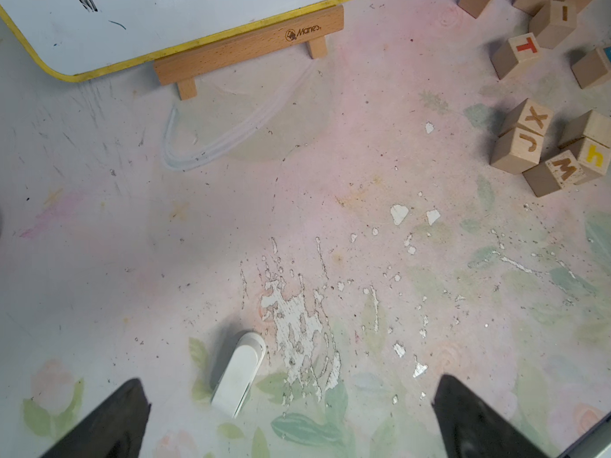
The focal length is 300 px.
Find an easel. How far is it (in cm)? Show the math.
Pixel: (177, 68)
Opposite edges: (160, 82), (343, 26)
Size in the image = sqrt((343 - 160)^2 + (82 - 26)^2) = 191 px
Actual size ≈ 18.7 cm
Distance = focal length * actual size / size in the image = 300 * 18.7 / 191 = 29.4 cm
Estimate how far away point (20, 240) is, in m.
0.303
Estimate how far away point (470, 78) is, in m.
0.336
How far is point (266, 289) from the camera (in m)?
0.292
